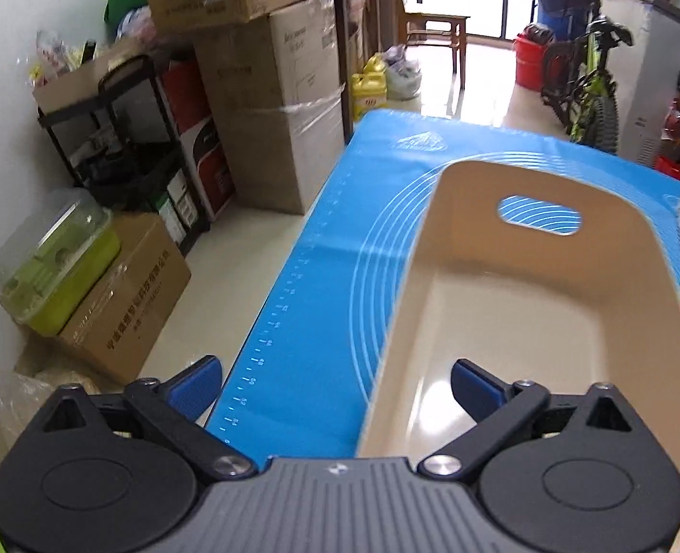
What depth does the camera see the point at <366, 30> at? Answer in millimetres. About 1449 mm
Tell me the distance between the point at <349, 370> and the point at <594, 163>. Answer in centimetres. About 52.2 cm
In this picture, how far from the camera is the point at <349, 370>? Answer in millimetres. About 295 mm
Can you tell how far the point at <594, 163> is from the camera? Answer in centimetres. About 46.6 cm
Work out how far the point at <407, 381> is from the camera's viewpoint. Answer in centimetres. About 27.5 cm
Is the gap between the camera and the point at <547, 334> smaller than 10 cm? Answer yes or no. No
